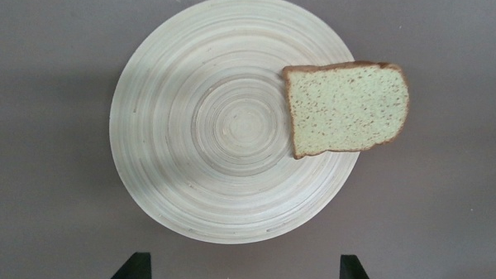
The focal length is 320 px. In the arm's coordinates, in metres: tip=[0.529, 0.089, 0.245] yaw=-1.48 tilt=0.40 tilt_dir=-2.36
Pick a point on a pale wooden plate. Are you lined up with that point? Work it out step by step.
Pale wooden plate: pixel (207, 127)
Where the gripper would land: (204, 117)
Error right in the picture ≈ 0.004 m
Error up in the picture ≈ -0.013 m
Picture right, in the arm's axes = (cos(yaw), sin(yaw)) = (cos(-1.48), sin(-1.48)) = (0.091, -0.996)
Picture up, in the arm's axes = (-sin(yaw), cos(yaw)) = (0.996, 0.091)
Move = error right × picture right + error up × picture up = 0.004 × (0.091, -0.996) + (-0.013) × (0.996, 0.091) = (-0.013, -0.005) m
New position = tip + move = (0.529, 0.089) + (-0.013, -0.005) = (0.516, 0.084) m
Distance to move = √((-0.013)² + (-0.005)²) = 0.014 m
Lined up (within 0.02 m)? 0.014 < 0.02, so yes
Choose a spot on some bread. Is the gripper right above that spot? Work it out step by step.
Bread: pixel (347, 106)
Where the gripper would land: (204, 117)
Error right in the picture ≈ 0.164 m
Error up in the picture ≈ 0.008 m
Picture right, in the arm's axes = (cos(yaw), sin(yaw)) = (cos(-1.48), sin(-1.48)) = (0.091, -0.996)
Picture up, in the arm's axes = (-sin(yaw), cos(yaw)) = (0.996, 0.091)
Move = error right × picture right + error up × picture up = 0.164 × (0.091, -0.996) + 0.008 × (0.996, 0.091) = (0.023, -0.163) m
New position = tip + move = (0.529, 0.089) + (0.023, -0.163) = (0.552, -0.074) m
Distance to move = √(0.023² + (-0.163)²) = 0.165 m
Lined up (within 0.02 m)? 0.165 ≥ 0.02, so no
